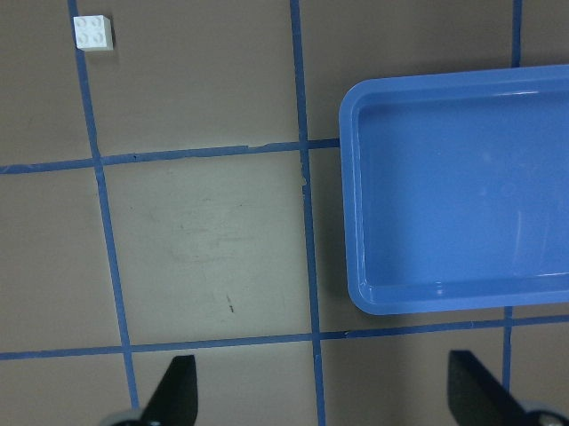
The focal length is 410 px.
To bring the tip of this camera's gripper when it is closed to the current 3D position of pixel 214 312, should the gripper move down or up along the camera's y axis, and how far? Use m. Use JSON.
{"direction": "down", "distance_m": 0.066}

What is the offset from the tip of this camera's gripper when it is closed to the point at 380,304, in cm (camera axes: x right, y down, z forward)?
(9.8, 4.9, 32.4)

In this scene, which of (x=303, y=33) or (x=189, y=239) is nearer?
(x=303, y=33)

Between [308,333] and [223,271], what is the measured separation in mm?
134

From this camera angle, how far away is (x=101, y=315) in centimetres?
52.1

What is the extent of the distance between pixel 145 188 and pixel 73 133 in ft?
0.336

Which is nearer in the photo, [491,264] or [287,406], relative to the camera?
[491,264]

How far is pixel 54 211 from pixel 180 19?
0.884 feet

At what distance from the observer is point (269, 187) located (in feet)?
1.602

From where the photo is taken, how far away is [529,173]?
1.574 ft

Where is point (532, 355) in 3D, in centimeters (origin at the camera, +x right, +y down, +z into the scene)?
(31.4, 18.0, 52.5)

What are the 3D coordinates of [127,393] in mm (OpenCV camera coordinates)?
(-209, 236, 541)

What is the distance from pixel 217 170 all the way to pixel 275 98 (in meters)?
0.107

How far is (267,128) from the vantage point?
1.559 ft

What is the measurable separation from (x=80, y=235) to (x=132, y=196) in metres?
0.083

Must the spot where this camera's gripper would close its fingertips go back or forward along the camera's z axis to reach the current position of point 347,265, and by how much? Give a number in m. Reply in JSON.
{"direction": "forward", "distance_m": 0.314}

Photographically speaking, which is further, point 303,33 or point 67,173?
point 67,173

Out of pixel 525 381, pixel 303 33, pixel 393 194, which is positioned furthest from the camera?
pixel 525 381

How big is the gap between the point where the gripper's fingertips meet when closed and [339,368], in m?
0.401

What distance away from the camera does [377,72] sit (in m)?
0.463

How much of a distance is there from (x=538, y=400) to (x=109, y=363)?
561mm

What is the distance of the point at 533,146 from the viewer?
0.474m

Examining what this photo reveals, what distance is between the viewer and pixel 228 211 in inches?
19.47

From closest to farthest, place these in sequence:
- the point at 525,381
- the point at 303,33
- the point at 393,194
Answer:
the point at 303,33 < the point at 393,194 < the point at 525,381

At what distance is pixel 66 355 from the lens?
1.744 ft

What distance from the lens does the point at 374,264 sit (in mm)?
504

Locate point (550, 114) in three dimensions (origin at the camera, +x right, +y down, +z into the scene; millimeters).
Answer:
(300, -115, 467)
